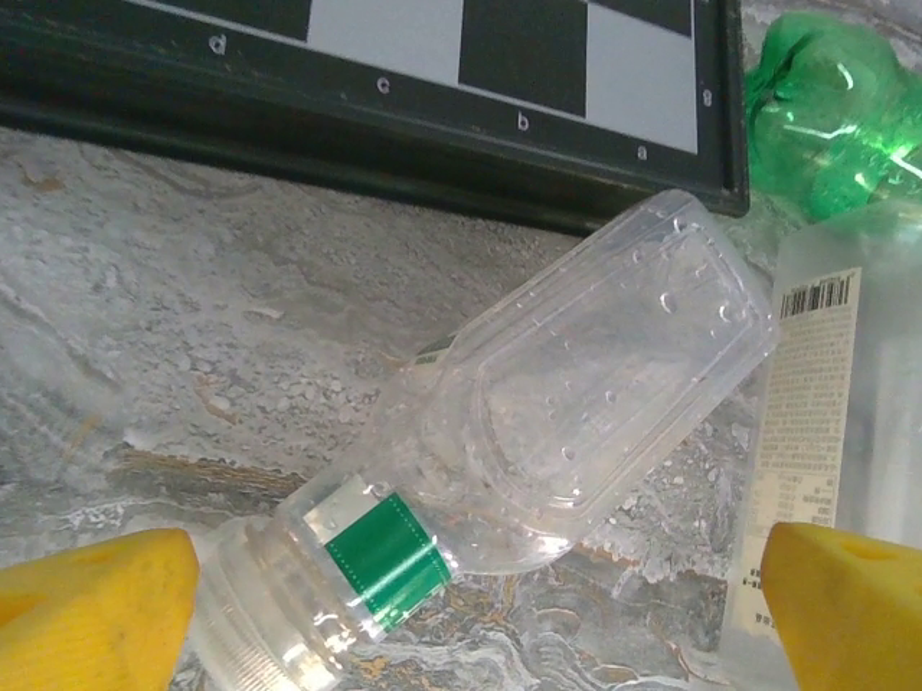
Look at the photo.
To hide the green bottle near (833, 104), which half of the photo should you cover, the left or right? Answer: right
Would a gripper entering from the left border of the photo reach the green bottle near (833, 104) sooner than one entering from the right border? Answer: no
